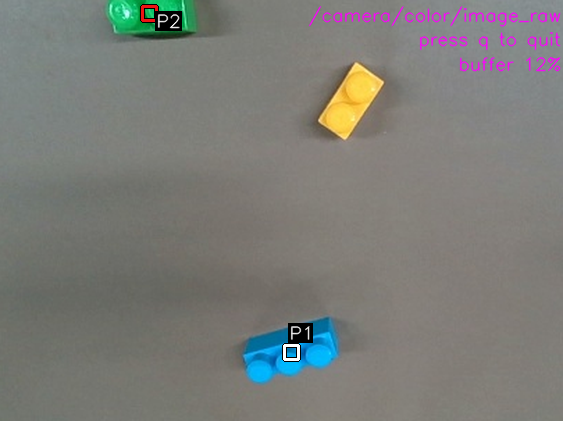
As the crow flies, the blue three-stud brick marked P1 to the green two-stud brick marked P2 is 336 mm.
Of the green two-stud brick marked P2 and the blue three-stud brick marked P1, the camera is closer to the green two-stud brick.
